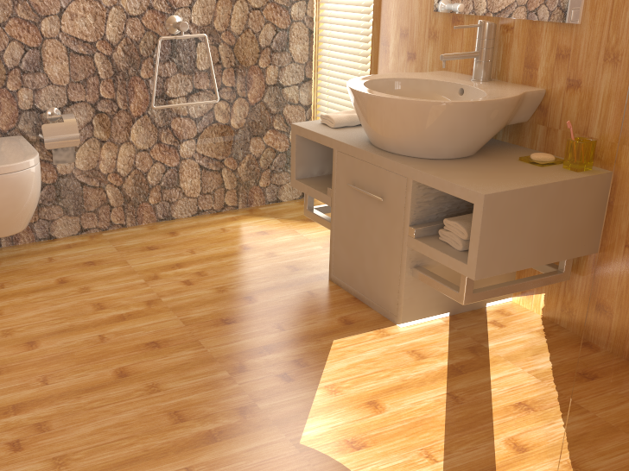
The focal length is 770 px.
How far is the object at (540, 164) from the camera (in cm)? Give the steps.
Edge pixels: (519, 160), (563, 162)
True size ≈ 14.2 cm
Apparent size = √((563 - 519)² + (162 - 160)²) = 44 px
Distance = focal length × true size / apparent size = 770 × 14.2 / 44 = 248.5 cm
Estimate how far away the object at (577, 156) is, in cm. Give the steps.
Edge pixels: (582, 137), (577, 171)
True size ≈ 10.7 cm
Apparent size = √((582 - 577)² + (171 - 137)²) = 34 px
Distance = focal length × true size / apparent size = 770 × 10.7 / 34 = 242.3 cm
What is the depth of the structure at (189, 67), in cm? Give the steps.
Edge pixels: (174, 14), (174, 107)
True size ≈ 41.9 cm
Apparent size = 107 - 14 = 93 px
Distance = focal length × true size / apparent size = 770 × 41.9 / 93 = 346.9 cm
